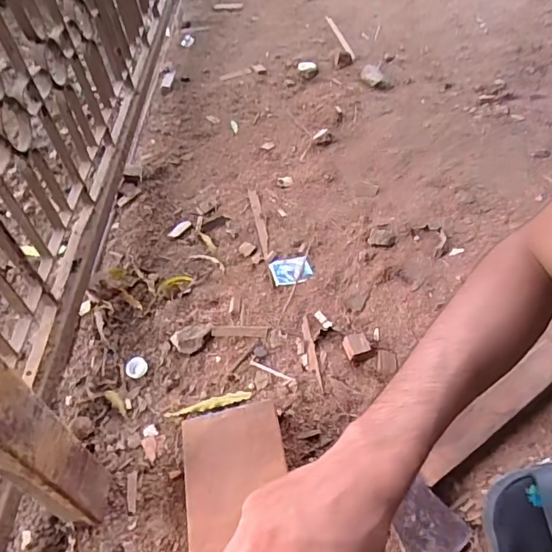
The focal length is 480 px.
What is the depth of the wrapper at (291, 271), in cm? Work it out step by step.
Opposite edges: (270, 274), (312, 268)
True size ≈ 7.3 cm
Size in the image = √((312 - 270)² + (274 - 268)²) = 42 px
Depth = focal length · true size / size in the image = 480 · 7.3 / 42 = 83.4 cm
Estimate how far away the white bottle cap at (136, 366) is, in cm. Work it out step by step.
Opposite edges: (125, 368), (148, 368)
True size ≈ 3.5 cm
Size in the image = 148 - 125 = 23 px
Depth = focal length · true size / size in the image = 480 · 3.5 / 23 = 73.0 cm
